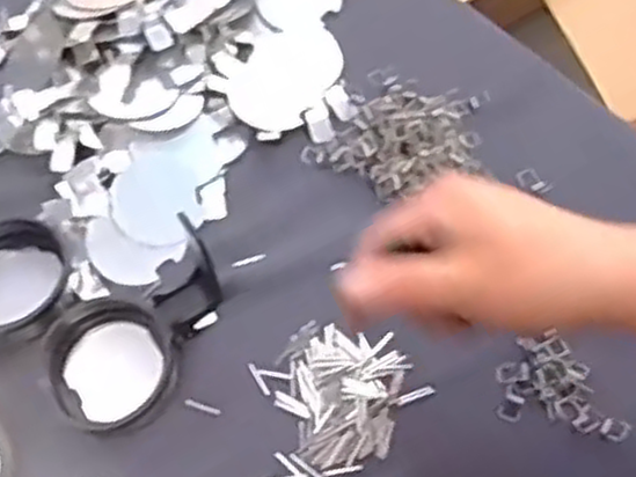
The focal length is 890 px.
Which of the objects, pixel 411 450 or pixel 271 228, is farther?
pixel 271 228

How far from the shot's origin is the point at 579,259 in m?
0.34

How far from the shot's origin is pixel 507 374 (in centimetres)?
46.7

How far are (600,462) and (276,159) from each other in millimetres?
251

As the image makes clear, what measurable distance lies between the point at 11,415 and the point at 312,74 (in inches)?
10.61

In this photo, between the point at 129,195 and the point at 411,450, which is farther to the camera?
the point at 129,195

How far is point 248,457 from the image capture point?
45.4 cm

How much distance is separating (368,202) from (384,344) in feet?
0.29

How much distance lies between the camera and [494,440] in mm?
448

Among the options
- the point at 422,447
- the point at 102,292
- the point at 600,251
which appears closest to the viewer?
the point at 600,251

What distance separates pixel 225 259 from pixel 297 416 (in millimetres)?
100

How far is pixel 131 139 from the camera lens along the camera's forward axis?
1.757ft

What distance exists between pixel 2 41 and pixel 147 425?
0.921ft

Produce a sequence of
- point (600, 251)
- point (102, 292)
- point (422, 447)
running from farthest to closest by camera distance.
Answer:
point (102, 292)
point (422, 447)
point (600, 251)

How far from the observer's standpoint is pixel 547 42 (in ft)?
2.36

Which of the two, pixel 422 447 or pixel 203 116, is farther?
pixel 203 116

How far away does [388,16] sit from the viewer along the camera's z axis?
59.0cm

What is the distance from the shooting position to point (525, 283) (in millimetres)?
348

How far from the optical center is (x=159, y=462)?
17.83 inches

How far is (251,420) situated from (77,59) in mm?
252

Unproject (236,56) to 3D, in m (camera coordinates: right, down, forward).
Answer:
(-0.052, -0.117, 0.569)

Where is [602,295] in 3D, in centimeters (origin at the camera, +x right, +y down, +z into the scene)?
(11.0, 2.2, 34.2)

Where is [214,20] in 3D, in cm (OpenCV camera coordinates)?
(-6.6, -14.1, 57.4)
